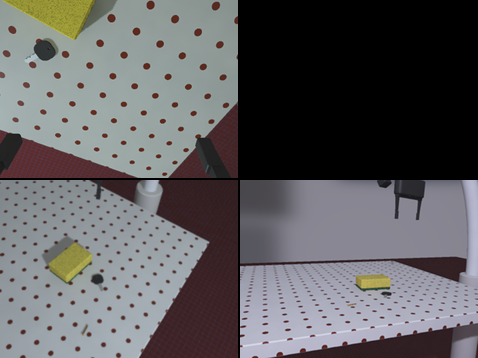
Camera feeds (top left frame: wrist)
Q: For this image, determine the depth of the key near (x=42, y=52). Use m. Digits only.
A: 0.328
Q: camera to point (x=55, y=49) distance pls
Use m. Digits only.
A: 0.330
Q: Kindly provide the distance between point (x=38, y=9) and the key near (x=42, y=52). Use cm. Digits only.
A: 7.1
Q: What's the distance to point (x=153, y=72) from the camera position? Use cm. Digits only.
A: 34.1
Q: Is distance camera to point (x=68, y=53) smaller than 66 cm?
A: Yes
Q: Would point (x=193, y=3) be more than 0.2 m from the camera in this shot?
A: Yes
